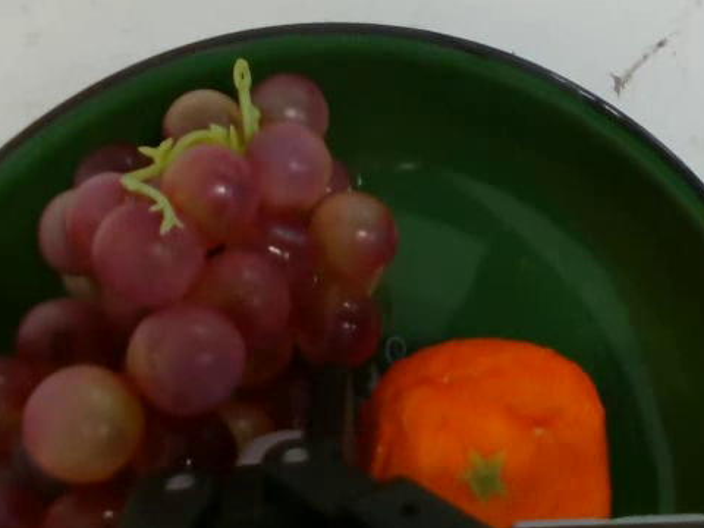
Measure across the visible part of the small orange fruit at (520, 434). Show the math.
Real span ≈ 4.9 cm
Edge pixels: (371, 434), (606, 434)
Span in the image = 606 - 371 = 235 px
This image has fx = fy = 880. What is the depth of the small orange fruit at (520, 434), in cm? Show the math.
Depth = focal length × real span / span in the image = 880 × 4.9 / 235 = 18.3 cm
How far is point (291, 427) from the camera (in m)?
0.196
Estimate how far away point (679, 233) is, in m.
0.214
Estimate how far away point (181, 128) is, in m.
0.201
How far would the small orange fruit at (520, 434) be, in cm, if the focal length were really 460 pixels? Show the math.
Depth = focal length × real span / span in the image = 460 × 4.9 / 235 = 9.6 cm
